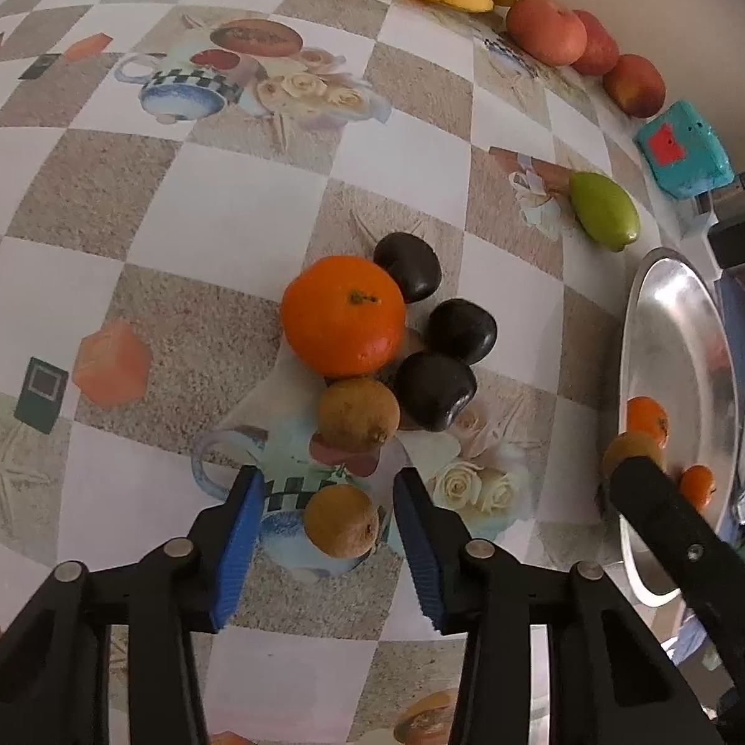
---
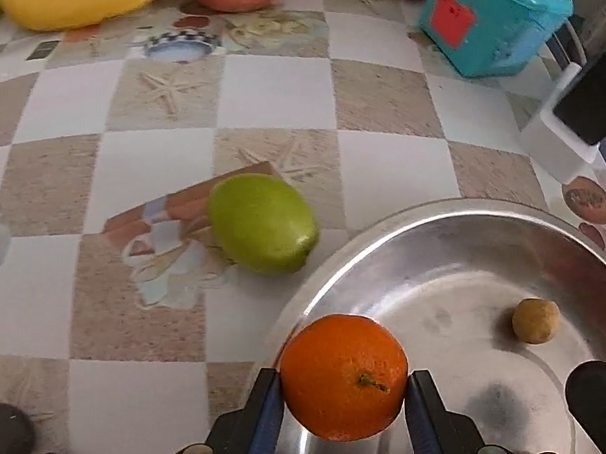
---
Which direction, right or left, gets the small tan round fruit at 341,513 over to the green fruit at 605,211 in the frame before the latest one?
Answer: right
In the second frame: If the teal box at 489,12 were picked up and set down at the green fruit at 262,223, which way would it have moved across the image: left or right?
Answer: left
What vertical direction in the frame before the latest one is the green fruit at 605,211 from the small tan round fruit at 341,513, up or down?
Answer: up
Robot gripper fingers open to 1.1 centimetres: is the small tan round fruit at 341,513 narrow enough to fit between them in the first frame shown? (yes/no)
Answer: no
